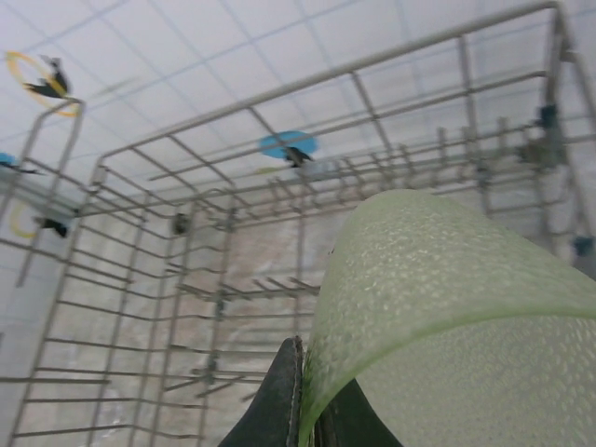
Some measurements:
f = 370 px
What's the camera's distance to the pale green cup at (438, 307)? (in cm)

6.5 centimetres

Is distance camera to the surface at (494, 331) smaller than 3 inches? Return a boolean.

false

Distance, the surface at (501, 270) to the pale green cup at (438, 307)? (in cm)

1.6 centimetres

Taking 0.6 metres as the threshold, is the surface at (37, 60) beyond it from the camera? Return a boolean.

false

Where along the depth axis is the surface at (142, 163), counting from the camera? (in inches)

23.5 inches

